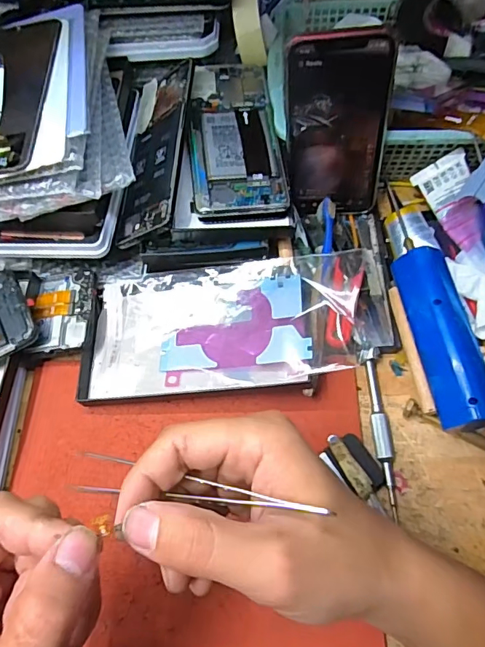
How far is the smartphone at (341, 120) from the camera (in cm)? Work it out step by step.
Edges: (346, 28), (345, 213)
True span across the line of sight ≈ 14.3 cm
Span in pixels = √((346 − 345)² + (213 − 28)²) = 185 px
Focal length ≈ 460 px
Depth = focal length × true span / span in pixels = 460 × 14.3 / 185 = 35.6 cm
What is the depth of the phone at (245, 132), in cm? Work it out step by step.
Edges: (228, 65), (242, 216)
True span across the line of sight ≈ 12.7 cm
Span in pixels = √((242 − 228)² + (216 − 65)²) = 152 px
Depth = focal length × true span / span in pixels = 460 × 12.7 / 152 = 38.4 cm
